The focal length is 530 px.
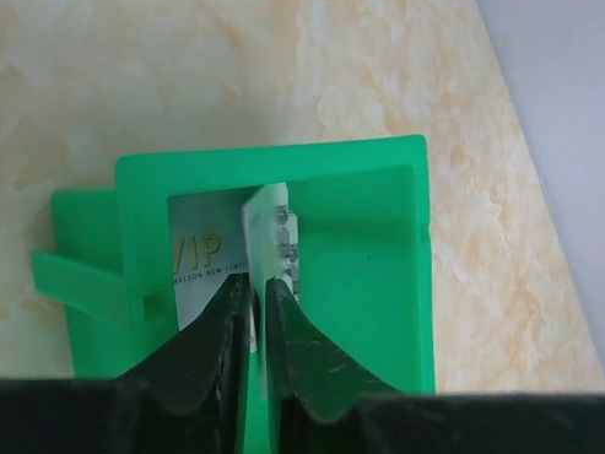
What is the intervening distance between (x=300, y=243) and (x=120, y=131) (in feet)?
0.294

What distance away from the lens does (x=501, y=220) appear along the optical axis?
16.58 inches

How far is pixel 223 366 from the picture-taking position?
0.085 metres

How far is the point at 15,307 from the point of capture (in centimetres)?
16.9

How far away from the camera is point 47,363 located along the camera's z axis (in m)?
0.178

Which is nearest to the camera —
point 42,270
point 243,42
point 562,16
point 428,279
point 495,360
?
point 42,270

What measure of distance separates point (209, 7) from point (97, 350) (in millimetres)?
145

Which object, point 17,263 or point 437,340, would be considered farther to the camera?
point 437,340

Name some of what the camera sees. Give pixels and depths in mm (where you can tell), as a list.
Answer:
- credit card (265, 230)
- green bin (363, 163): 173 mm

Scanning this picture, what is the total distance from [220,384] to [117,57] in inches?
6.03

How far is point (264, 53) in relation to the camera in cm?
24.2

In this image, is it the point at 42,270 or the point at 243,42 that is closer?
the point at 42,270

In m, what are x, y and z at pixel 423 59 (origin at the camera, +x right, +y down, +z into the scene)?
(0.074, -0.103, 0.334)

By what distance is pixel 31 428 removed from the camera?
3.1 cm

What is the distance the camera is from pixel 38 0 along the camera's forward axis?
169 millimetres

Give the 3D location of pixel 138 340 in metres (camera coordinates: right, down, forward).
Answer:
(-0.038, 0.026, 0.120)

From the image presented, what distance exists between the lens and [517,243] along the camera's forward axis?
44.5 cm
